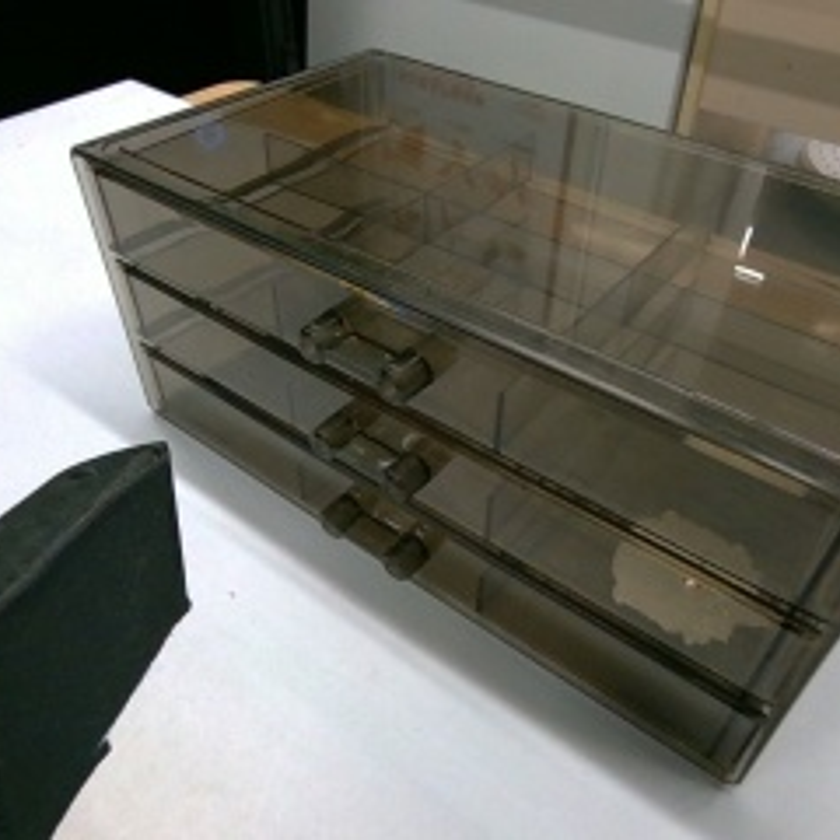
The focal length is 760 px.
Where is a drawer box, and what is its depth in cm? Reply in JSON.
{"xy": [512, 369], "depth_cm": 16.1}
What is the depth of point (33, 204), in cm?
41.1
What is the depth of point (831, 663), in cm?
22.1
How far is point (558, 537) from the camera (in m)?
0.182
